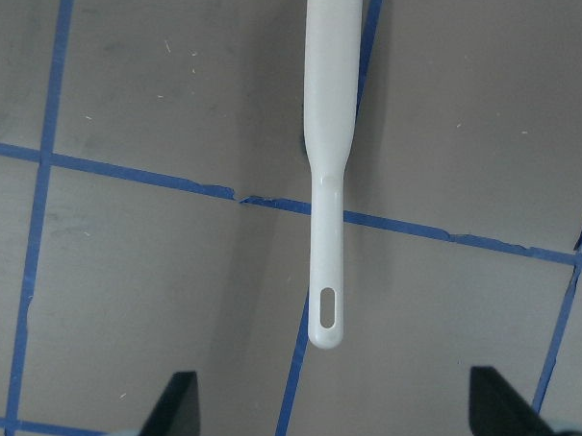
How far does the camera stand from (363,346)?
0.41 meters

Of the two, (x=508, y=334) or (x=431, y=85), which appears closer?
(x=431, y=85)

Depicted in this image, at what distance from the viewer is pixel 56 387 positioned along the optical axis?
1.291ft

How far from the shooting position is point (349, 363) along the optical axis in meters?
0.41

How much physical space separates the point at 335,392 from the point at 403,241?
0.15m

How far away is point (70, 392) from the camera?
395 mm

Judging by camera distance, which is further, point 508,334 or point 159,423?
point 508,334

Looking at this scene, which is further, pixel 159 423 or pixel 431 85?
pixel 431 85

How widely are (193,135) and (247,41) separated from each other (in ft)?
0.28

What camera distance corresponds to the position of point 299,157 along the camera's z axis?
0.37m

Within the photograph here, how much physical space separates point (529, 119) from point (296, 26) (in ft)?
0.70

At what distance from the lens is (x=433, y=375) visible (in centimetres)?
41.4

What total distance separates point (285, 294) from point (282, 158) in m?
0.12

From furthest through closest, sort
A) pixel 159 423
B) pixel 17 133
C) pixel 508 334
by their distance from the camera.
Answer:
pixel 508 334 > pixel 17 133 > pixel 159 423

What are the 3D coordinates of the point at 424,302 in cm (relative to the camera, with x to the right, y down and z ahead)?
(12.1, 7.6, 40.1)

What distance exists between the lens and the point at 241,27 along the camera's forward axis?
0.35 meters

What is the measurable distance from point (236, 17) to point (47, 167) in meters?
0.19

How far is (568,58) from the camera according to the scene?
0.37m

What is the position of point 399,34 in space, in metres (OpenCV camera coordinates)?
(0.088, -0.149, 0.361)

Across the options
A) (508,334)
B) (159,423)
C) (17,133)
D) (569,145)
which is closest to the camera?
(159,423)

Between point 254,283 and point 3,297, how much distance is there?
211mm

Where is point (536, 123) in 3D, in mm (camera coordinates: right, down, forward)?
(210, -81, 380)

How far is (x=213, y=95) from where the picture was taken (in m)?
0.36
